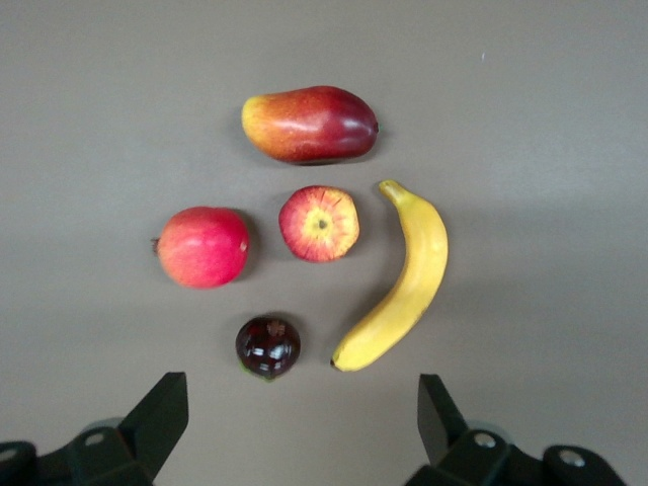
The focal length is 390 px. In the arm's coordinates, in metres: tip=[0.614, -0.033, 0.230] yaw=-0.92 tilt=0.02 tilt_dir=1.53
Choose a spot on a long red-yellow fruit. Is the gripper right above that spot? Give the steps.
Long red-yellow fruit: pixel (310, 124)
Spot straight below the gripper: (321, 290)
Gap right in the picture ≈ -0.004 m
Gap up in the picture ≈ 0.154 m
Picture right, in the arm's axes = (cos(yaw), sin(yaw)) = (cos(-0.92), sin(-0.92)) = (0.606, -0.796)
Picture up, in the arm's axes = (-sin(yaw), cos(yaw)) = (0.796, 0.606)
Move = gap right · picture right + gap up · picture up = -0.004 · (0.606, -0.796) + 0.154 · (0.796, 0.606) = (0.120, 0.097) m
New position = tip + move = (0.614, -0.033) + (0.120, 0.097) = (0.734, 0.064) m
Length of the move = √(0.120² + 0.097²) = 0.154 m
Lined up (within 0.02 m)? 0.154 ≥ 0.02, so no
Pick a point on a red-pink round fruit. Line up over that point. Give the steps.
Red-pink round fruit: pixel (203, 246)
Spot straight below the gripper: (321, 290)
Gap right in the picture ≈ -0.096 m
Gap up in the picture ≈ 0.053 m
Picture right, in the arm's axes = (cos(yaw), sin(yaw)) = (cos(-0.92), sin(-0.92)) = (0.606, -0.796)
Picture up, in the arm's axes = (-sin(yaw), cos(yaw)) = (0.796, 0.606)
Move = gap right · picture right + gap up · picture up = -0.096 · (0.606, -0.796) + 0.053 · (0.796, 0.606) = (-0.016, 0.109) m
New position = tip + move = (0.614, -0.033) + (-0.016, 0.109) = (0.598, 0.076) m
Length of the move = √((-0.016)² + 0.109²) = 0.110 m
Already lined up (within 0.02 m)? 0.110 ≥ 0.02, so no
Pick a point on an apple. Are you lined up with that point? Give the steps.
Apple: pixel (319, 223)
Spot straight below the gripper: (321, 290)
Gap right in the picture ≈ 0.002 m
Gap up in the picture ≈ 0.070 m
Picture right, in the arm's axes = (cos(yaw), sin(yaw)) = (cos(-0.92), sin(-0.92)) = (0.606, -0.796)
Picture up, in the arm's axes = (-sin(yaw), cos(yaw)) = (0.796, 0.606)
Move = gap right · picture right + gap up · picture up = 0.002 · (0.606, -0.796) + 0.070 · (0.796, 0.606) = (0.057, 0.041) m
New position = tip + move = (0.614, -0.033) + (0.057, 0.041) = (0.671, 0.008) m
Length of the move = √(0.057² + 0.041²) = 0.070 m
Lined up (within 0.02 m)? 0.070 ≥ 0.02, so no
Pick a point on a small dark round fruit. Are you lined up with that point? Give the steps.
Small dark round fruit: pixel (268, 346)
Spot straight below the gripper: (321, 290)
Gap right in the picture ≈ -0.048 m
Gap up in the picture ≈ -0.041 m
Picture right, in the arm's axes = (cos(yaw), sin(yaw)) = (cos(-0.92), sin(-0.92)) = (0.606, -0.796)
Picture up, in the arm's axes = (-sin(yaw), cos(yaw)) = (0.796, 0.606)
Move = gap right · picture right + gap up · picture up = -0.048 · (0.606, -0.796) + (-0.041) · (0.796, 0.606) = (-0.062, 0.013) m
New position = tip + move = (0.614, -0.033) + (-0.062, 0.013) = (0.552, -0.020) m
Length of the move = √((-0.062)² + 0.013²) = 0.063 m
Lined up (within 0.02 m)? 0.063 ≥ 0.02, so no
